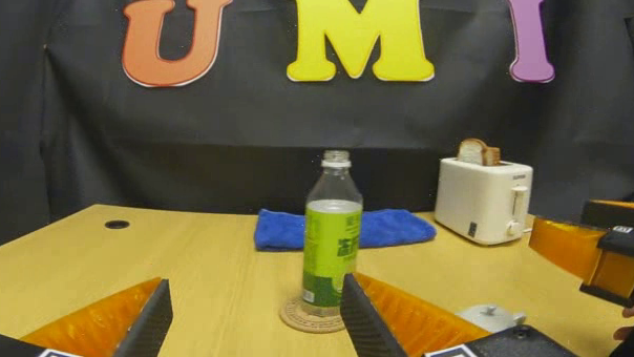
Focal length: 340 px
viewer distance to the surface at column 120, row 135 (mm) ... 688
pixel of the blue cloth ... column 279, row 230
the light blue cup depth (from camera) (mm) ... No light blue cup in this image.
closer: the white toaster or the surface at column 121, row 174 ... white toaster
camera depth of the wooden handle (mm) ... Not in the image.
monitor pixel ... Can't see any monitor.
